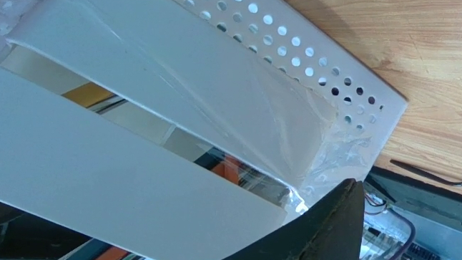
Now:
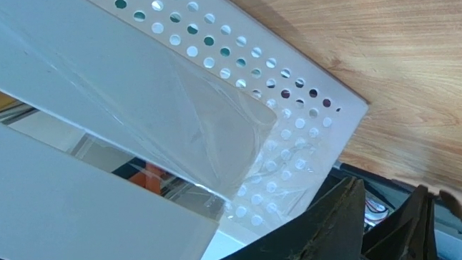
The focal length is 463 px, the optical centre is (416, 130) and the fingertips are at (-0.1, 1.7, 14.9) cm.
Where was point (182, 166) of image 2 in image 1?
[258, 158]
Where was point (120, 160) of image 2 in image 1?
[201, 150]
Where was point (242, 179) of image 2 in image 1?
[307, 171]
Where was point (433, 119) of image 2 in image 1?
out of view
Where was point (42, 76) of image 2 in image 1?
[138, 73]
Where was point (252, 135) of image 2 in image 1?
[318, 130]
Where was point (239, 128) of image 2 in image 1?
[306, 124]
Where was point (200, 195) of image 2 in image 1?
[275, 185]
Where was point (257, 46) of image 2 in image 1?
[310, 46]
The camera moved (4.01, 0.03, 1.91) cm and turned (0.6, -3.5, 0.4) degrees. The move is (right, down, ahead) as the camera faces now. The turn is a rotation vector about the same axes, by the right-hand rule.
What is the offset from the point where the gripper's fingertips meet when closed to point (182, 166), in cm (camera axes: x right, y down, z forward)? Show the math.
In image 1: (258, 158)
Lens distortion: small
With the camera's turn undone = (258, 158) rotated by (-0.6, 3.5, -0.4) degrees = (289, 163)
Disparity in x = 289 - 182 = 107 px
Pixels from centre = 289 - 416 = -127 px
Depth = (focal length * move right - pixels from centre * move ahead) / disparity = (463 * 4.01 - (-127) * 1.91) / 107 = (1856.63 - (-242.57)) / 107 = 2099.2 / 107 = 19.6 cm
Right of the camera = (x - centre x) * depth / focal length = (182 - 416) * 19.6 / 463 = -9.9 cm
Down from the camera = (y - centre y) * depth / focal length = (166 - 130) * 19.6 / 463 = 1.5 cm
Offset = (right, down, depth) - fingertips = (-9.9, 1.5, 19.6) - (-0.1, 1.7, 14.9) = (-9.8, -0.2, 4.7) cm
Between the fingers? no
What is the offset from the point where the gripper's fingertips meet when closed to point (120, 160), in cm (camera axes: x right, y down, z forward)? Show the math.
In image 1: (201, 150)
Lens distortion: small
With the camera's turn undone = (201, 150) rotated by (-0.6, 3.5, -0.4) degrees = (235, 156)
Disparity in x = 235 - 120 = 115 px
Pixels from centre = 235 - 416 = -181 px
Depth = (focal length * move right - pixels from centre * move ahead) / disparity = (463 * 4.01 - (-181) * 1.91) / 115 = (1856.63 - (-345.71)) / 115 = 2202.34 / 115 = 19.2 cm
Right of the camera = (x - centre x) * depth / focal length = (120 - 416) * 19.2 / 463 = -12.3 cm
Down from the camera = (y - centre y) * depth / focal length = (160 - 130) * 19.2 / 463 = 1.2 cm
Offset = (right, down, depth) - fingertips = (-12.3, 1.2, 19.2) - (-0.1, 1.7, 14.9) = (-12.2, -0.5, 4.3) cm
Between the fingers? no
